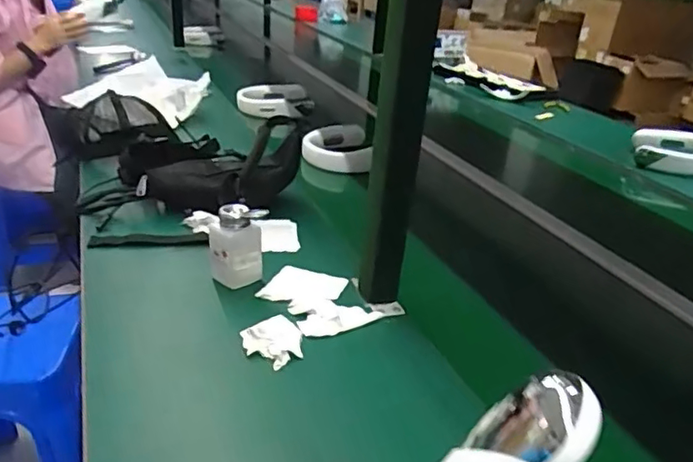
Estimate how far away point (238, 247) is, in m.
0.727
